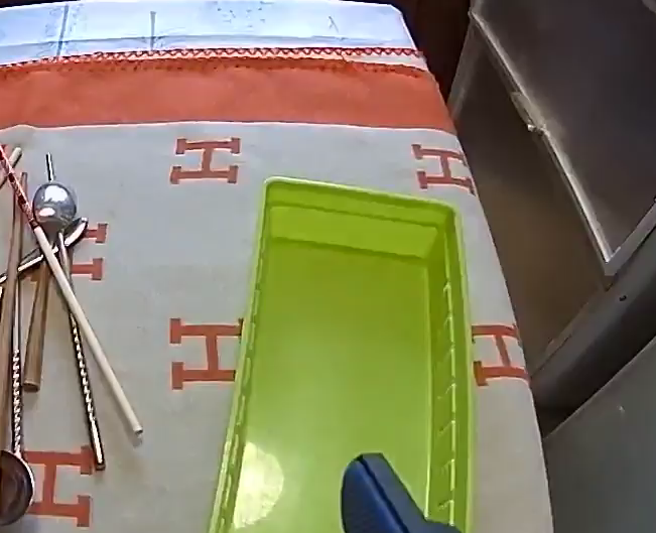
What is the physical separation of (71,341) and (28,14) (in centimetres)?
37.6

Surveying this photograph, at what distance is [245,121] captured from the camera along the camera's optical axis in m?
0.443

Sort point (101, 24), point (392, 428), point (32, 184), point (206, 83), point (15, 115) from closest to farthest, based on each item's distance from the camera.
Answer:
1. point (392, 428)
2. point (32, 184)
3. point (15, 115)
4. point (206, 83)
5. point (101, 24)

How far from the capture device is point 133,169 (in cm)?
40.1

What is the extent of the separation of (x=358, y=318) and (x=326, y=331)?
0.021 meters

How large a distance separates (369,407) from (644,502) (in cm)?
52.3

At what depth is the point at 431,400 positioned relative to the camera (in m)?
0.332

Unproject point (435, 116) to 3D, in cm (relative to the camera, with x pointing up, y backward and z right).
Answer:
(11.8, -48.0, 9.0)

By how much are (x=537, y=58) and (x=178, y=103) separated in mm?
621

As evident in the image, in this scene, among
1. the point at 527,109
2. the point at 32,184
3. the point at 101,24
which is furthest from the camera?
the point at 527,109

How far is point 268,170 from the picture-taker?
41.6 centimetres

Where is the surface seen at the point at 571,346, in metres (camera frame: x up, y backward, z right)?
(-0.105, -0.824, 0.352)

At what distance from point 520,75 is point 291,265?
0.691 metres

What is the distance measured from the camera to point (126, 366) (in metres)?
0.317

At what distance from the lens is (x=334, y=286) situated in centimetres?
36.7

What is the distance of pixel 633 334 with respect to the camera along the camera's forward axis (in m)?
0.755

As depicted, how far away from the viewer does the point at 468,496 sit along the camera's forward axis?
0.260 m

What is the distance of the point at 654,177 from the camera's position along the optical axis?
0.635 metres

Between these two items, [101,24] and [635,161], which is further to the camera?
[635,161]

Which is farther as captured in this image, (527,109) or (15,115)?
(527,109)

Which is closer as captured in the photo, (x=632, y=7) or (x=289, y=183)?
(x=289, y=183)

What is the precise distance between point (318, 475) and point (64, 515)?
0.422 feet

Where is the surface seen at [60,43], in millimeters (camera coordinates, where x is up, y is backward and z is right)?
(203, -485, -226)
